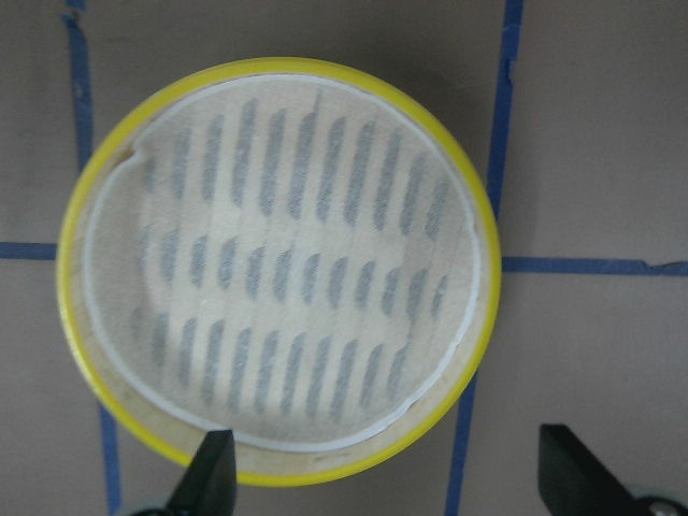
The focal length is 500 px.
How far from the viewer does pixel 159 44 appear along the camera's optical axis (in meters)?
0.27

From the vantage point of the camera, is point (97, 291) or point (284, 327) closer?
point (97, 291)

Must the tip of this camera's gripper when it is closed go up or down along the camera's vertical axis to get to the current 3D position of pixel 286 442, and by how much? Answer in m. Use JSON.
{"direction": "down", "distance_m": 0.053}

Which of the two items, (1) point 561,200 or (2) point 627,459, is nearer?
(1) point 561,200

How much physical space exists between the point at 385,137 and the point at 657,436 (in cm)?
28.9

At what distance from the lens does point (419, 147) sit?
0.26 m

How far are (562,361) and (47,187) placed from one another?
33.8cm

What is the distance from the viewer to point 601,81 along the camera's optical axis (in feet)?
0.94

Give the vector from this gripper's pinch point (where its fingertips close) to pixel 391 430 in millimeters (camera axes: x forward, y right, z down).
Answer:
(129, 15, 41)

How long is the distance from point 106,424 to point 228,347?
0.11 meters

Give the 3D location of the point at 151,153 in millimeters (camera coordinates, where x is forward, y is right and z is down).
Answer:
(260, -101, -55)

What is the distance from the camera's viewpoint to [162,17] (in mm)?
268

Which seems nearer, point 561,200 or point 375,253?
point 375,253

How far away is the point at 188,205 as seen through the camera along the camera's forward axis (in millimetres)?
270

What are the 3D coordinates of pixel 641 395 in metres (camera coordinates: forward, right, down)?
(0.341, 0.203, 0.093)

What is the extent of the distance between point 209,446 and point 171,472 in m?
0.24

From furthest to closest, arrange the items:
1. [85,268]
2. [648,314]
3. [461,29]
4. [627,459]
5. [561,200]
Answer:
[627,459] → [648,314] → [561,200] → [461,29] → [85,268]

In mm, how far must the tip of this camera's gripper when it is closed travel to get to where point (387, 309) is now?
133

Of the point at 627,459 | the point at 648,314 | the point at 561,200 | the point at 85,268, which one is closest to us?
the point at 85,268

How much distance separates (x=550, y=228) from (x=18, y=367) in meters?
0.35

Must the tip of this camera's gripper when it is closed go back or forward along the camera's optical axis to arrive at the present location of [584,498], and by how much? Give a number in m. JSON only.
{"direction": "back", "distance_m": 0.042}

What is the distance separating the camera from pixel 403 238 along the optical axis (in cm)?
27.9

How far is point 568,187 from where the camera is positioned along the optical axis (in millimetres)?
301

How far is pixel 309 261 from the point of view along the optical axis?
282 mm

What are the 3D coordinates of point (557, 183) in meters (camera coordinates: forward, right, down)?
(0.300, 0.128, -0.046)

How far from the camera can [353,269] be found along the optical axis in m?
0.28

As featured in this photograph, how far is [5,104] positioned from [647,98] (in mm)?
365
